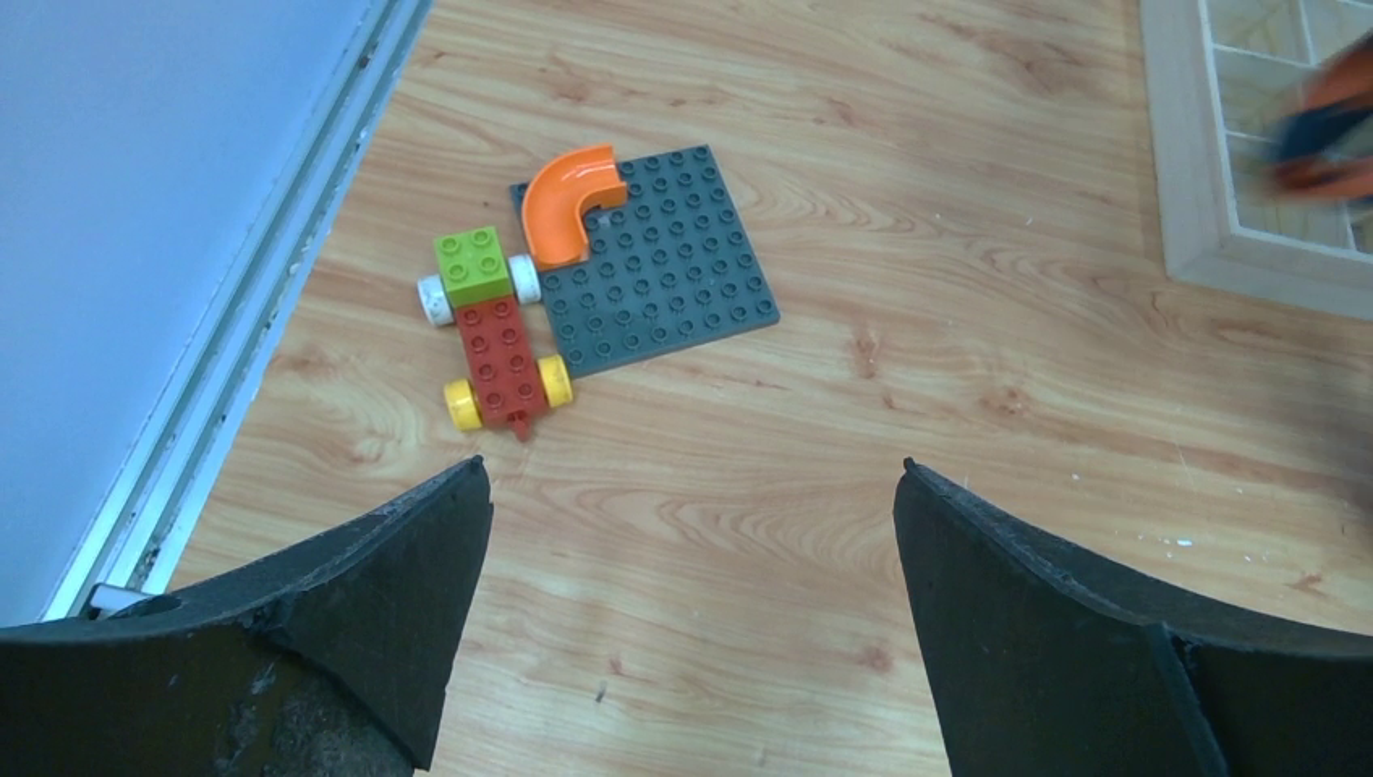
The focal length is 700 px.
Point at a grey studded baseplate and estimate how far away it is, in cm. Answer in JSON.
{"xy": [664, 292], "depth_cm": 40.5}
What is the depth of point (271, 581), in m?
0.083
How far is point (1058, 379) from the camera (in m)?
0.425
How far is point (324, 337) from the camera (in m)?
0.381
